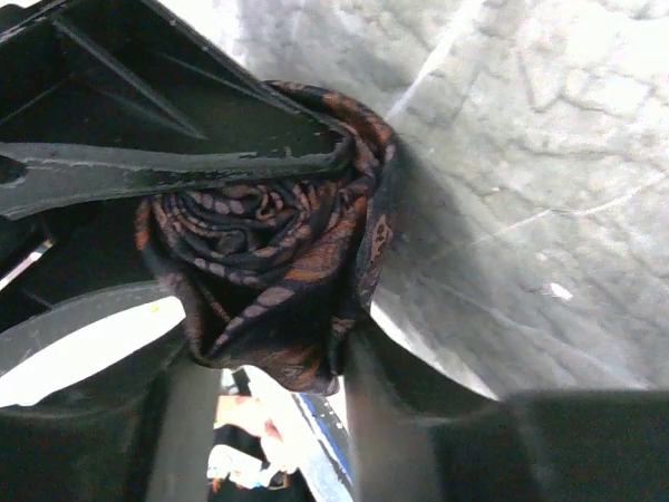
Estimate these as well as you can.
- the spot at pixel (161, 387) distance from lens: 7.8 cm
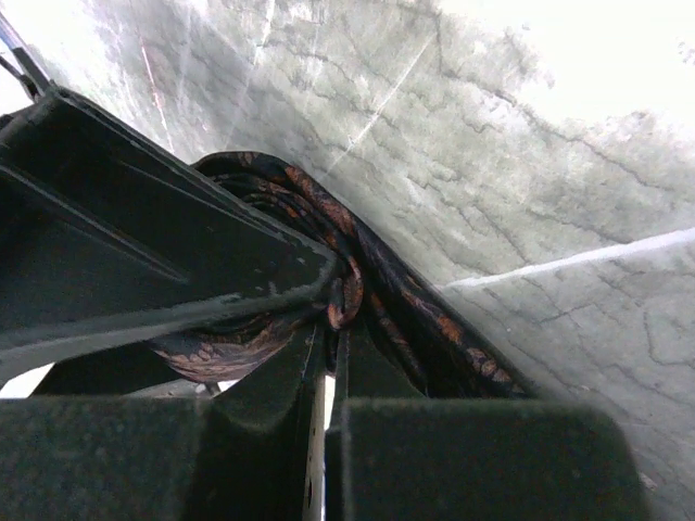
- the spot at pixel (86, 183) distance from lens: 11.9 cm
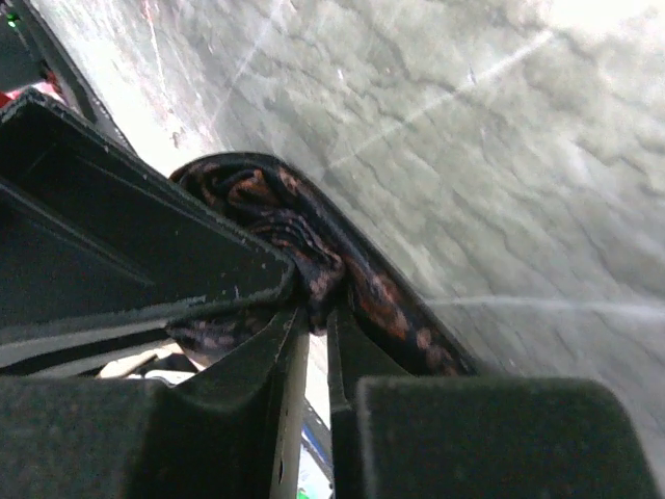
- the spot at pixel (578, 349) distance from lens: 7.8 cm
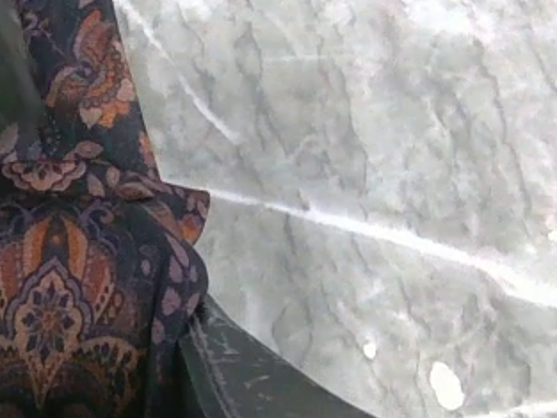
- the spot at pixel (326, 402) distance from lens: 8.4 cm
